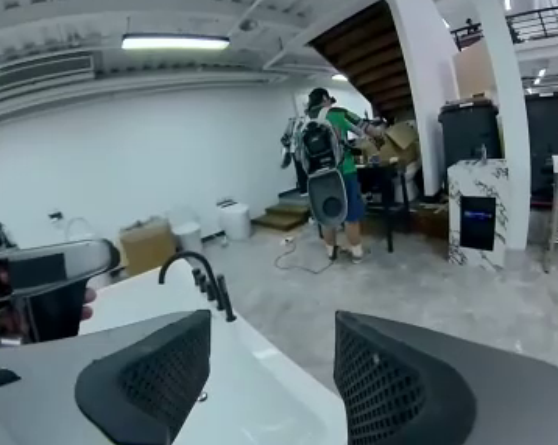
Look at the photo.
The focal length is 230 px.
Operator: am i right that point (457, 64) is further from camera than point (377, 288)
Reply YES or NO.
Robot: YES.
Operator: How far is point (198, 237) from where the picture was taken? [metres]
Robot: 3.12
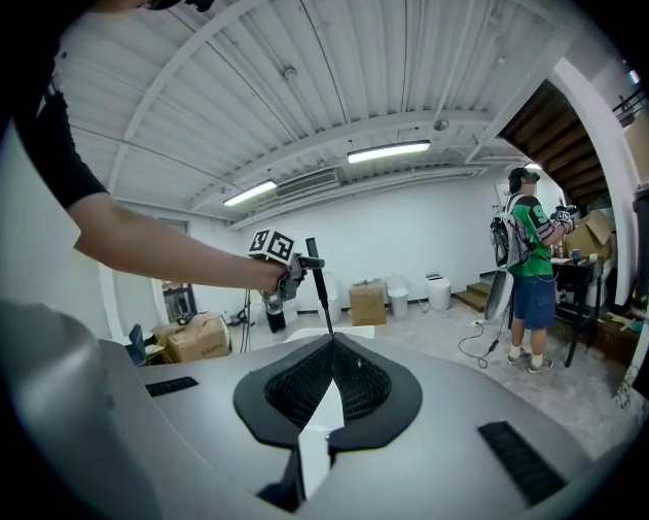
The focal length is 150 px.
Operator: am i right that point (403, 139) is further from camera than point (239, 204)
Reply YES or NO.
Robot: NO.
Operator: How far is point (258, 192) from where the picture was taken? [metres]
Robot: 2.47
